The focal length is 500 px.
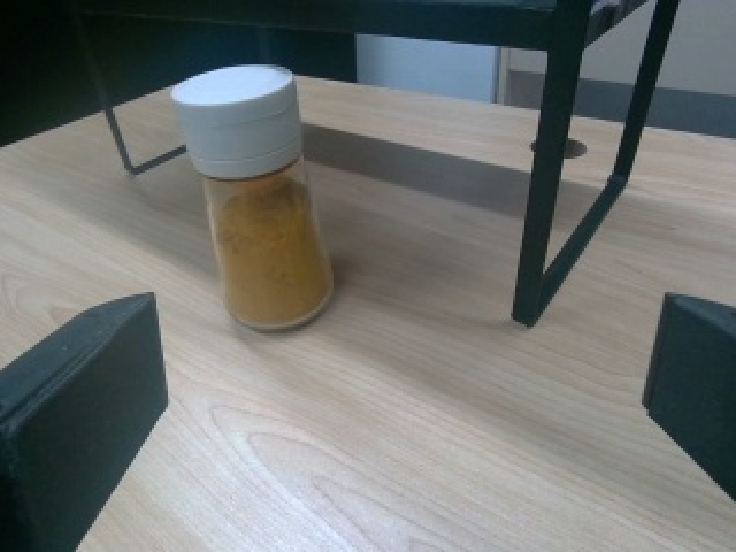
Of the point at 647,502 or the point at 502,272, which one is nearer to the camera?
the point at 647,502

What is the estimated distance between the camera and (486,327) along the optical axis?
1.095 ft

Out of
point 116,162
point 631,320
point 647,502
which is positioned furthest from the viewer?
point 116,162

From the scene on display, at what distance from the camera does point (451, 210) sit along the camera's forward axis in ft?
1.51

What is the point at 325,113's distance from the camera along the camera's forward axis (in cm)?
69.8

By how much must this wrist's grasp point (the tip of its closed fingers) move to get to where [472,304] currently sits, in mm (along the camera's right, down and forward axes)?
(66, 14, 241)

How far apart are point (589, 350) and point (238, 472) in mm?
218

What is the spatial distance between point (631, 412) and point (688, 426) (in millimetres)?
212

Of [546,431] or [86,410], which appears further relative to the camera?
[546,431]

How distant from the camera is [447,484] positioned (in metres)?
0.25

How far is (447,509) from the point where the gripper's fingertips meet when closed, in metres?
0.16

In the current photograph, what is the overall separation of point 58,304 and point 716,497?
0.45m

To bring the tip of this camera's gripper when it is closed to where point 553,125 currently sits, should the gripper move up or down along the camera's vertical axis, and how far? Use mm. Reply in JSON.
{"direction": "up", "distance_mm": 81}

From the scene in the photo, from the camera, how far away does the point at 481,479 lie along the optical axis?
0.25m

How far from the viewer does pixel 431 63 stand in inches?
79.29

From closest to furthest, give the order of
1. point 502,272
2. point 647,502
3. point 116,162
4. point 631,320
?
point 647,502, point 631,320, point 502,272, point 116,162

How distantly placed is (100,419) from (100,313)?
0.02 metres

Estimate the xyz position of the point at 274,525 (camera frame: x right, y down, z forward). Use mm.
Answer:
(-44, 118, 235)

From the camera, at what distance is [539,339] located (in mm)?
321

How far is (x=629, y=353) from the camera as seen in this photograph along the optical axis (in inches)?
12.03

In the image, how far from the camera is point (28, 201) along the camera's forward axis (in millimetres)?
547

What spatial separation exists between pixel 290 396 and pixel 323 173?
0.31 m

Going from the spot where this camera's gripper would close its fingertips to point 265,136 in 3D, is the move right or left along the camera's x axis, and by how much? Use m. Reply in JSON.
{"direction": "left", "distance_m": 0.060}

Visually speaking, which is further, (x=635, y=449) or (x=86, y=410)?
(x=635, y=449)

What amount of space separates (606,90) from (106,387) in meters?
1.83

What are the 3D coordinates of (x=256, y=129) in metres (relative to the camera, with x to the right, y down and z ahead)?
(-0.057, -0.075, 0.256)

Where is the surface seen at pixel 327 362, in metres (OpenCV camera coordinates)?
(-0.026, 0.055, 0.319)
